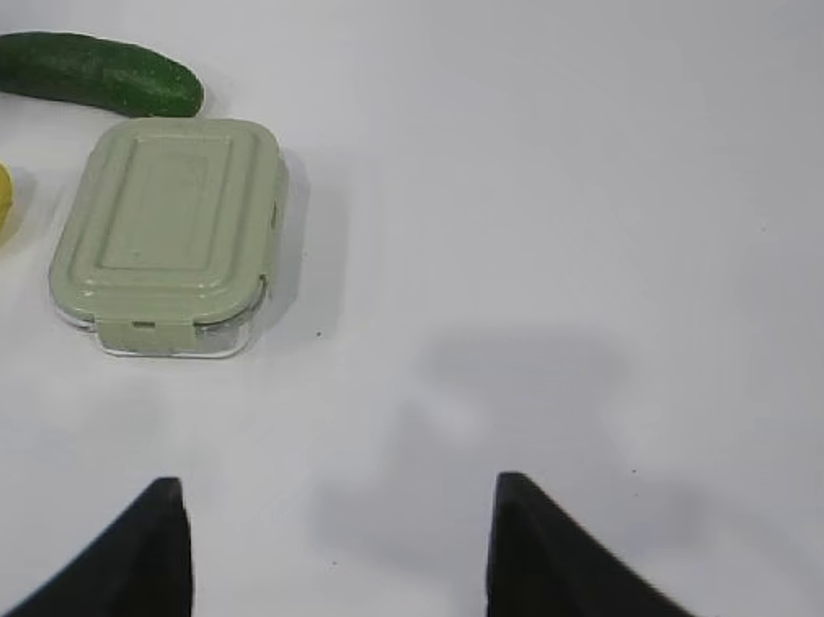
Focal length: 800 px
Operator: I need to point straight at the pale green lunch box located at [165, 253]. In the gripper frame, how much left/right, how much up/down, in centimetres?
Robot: left by 7.5 cm and down by 3.7 cm
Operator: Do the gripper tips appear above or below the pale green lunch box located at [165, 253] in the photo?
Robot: below
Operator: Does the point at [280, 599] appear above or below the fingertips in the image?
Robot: below
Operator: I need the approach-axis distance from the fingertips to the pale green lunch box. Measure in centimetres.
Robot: 26.9 cm
